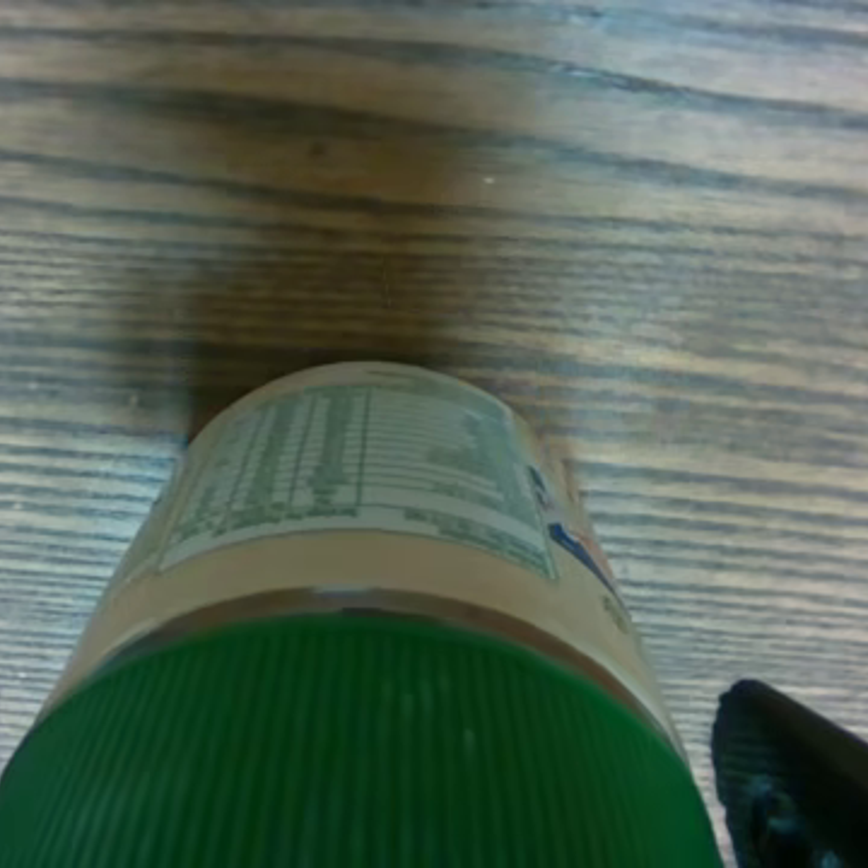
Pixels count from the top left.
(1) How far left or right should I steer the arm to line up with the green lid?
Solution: Left by 0.4 cm.
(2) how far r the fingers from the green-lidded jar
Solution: Roughly 3.9 cm.
